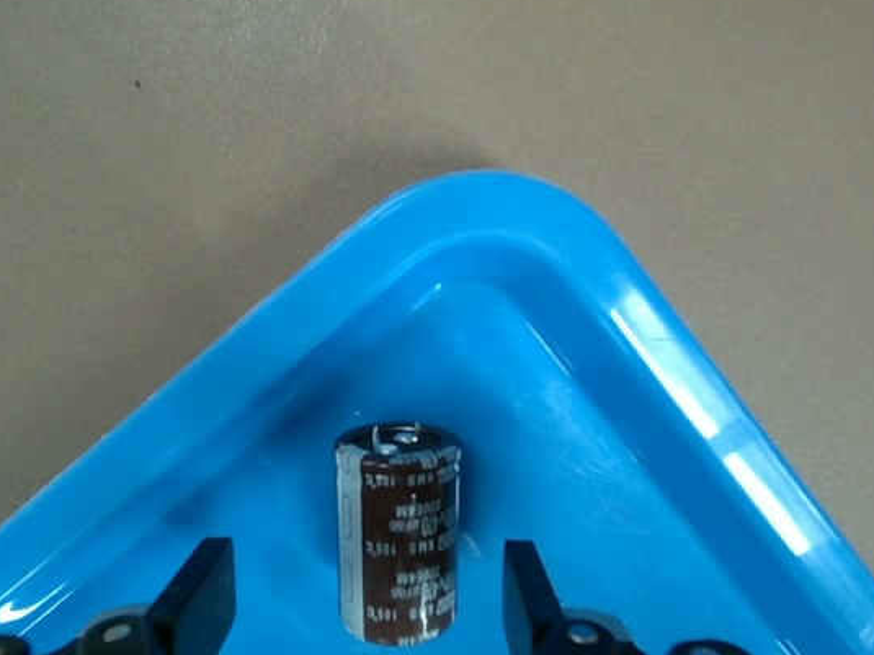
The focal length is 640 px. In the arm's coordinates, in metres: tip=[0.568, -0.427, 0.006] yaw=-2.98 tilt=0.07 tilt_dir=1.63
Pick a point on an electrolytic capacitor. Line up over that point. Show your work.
Electrolytic capacitor: pixel (402, 533)
Going straight down, the gripper lands at: (367, 587)
Error right in the image ≈ 0.010 m
Error up in the image ≈ 0.024 m
Image right, in the arm's axes = (cos(yaw), sin(yaw)) = (cos(-2.98), sin(-2.98)) = (-0.987, -0.161)
Image up, in the arm's axes = (-sin(yaw), cos(yaw)) = (0.161, -0.987)
Move = error right × image right + error up × image up = 0.010 × (-0.987, -0.161) + 0.024 × (0.161, -0.987) = (-0.006, -0.025) m
New position = tip + move = (0.568, -0.427) + (-0.006, -0.025) = (0.562, -0.452) m
Distance to move = √((-0.006)² + (-0.025)²) = 0.026 m
Already lined up (within 0.02 m)? 0.026 ≥ 0.02, so no
